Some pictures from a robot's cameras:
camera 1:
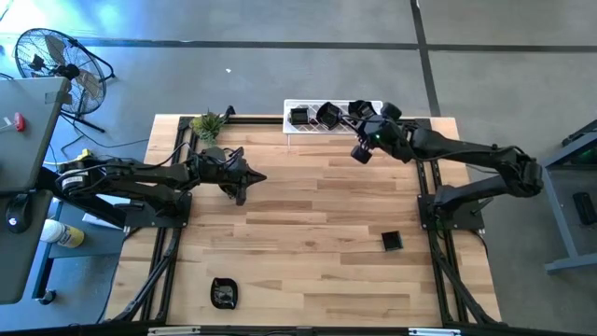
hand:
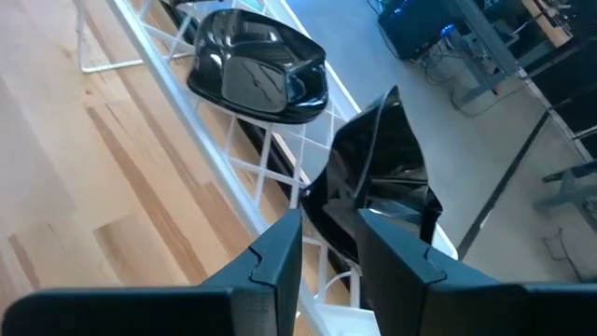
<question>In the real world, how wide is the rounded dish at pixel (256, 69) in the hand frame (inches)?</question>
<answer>About 3.5 inches</answer>
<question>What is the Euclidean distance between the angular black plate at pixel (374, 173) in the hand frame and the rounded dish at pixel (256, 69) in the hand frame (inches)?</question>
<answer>About 3.8 inches</answer>
